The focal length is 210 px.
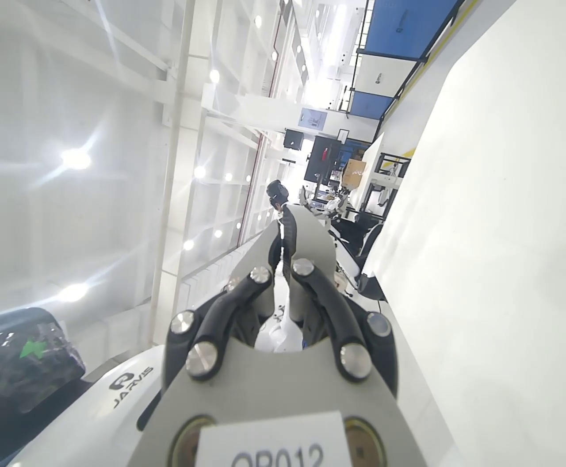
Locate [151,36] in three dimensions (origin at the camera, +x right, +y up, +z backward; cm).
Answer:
(-224.9, 307.3, -323.3)

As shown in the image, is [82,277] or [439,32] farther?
[82,277]

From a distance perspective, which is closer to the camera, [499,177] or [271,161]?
[499,177]

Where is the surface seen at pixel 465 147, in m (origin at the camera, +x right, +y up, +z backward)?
(0.308, 0.129, -0.343)

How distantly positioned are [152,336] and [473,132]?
6.431m

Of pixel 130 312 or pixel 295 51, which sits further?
pixel 295 51

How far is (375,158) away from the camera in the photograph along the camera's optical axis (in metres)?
1.476

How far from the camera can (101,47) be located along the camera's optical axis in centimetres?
274.2

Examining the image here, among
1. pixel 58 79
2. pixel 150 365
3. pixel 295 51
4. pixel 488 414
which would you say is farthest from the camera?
pixel 295 51

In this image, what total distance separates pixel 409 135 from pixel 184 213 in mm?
4334

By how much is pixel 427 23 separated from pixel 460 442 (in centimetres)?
378.5

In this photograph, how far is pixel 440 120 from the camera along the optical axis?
18.70 inches

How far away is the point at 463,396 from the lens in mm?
204

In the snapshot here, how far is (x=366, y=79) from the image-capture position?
3.669m

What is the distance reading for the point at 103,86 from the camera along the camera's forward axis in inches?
113.95

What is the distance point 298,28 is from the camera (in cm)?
535.1

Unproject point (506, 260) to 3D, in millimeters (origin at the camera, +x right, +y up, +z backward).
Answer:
(231, -39, -210)

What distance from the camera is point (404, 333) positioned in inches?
13.47

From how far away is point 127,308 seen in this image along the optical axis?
4326mm

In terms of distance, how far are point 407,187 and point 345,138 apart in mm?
4753

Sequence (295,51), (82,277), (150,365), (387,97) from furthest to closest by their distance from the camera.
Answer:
(295,51)
(387,97)
(82,277)
(150,365)

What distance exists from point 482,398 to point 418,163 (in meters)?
0.489

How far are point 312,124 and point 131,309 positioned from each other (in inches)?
231.49
